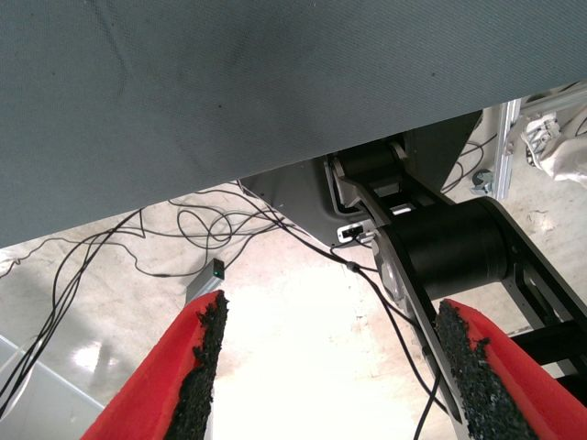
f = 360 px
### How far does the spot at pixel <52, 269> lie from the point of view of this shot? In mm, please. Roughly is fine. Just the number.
1187

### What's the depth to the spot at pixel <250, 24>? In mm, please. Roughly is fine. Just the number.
145

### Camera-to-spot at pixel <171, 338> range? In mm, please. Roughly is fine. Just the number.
73

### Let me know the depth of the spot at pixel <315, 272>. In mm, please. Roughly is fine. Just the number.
1441

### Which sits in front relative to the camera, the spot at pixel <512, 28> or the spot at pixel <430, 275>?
spot at pixel <512, 28>

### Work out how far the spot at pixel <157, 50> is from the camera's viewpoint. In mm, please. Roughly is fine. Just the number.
145

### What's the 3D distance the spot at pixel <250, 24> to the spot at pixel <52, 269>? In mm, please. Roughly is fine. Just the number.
1341

